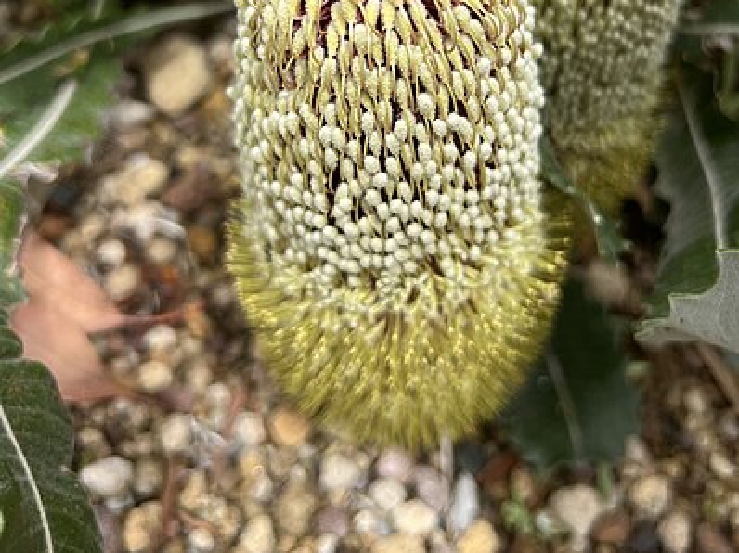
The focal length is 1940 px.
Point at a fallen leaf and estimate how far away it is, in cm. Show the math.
Pixel: (69, 321)
Edges: (25, 238), (112, 394)
Apparent span = √((112 - 25)² + (394 - 238)²) = 179 px
Physical span ≈ 4.5 cm
Distance from the camera = focal length · physical span / apparent span = 1940 · 4.5 / 179 = 48.8 cm
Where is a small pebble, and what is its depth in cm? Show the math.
Pixel: (175, 73)
Edges: (173, 115), (179, 34)
Apparent span = √((179 - 173)² + (115 - 34)²) = 81 px
Physical span ≈ 2.3 cm
Distance from the camera = focal length · physical span / apparent span = 1940 · 2.3 / 81 = 55.1 cm
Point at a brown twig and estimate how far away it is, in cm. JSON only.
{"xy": [738, 399], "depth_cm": 49.9}
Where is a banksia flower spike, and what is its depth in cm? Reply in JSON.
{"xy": [390, 143], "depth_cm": 39.6}
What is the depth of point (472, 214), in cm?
41.5
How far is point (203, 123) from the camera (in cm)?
54.4
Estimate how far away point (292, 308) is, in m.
0.433
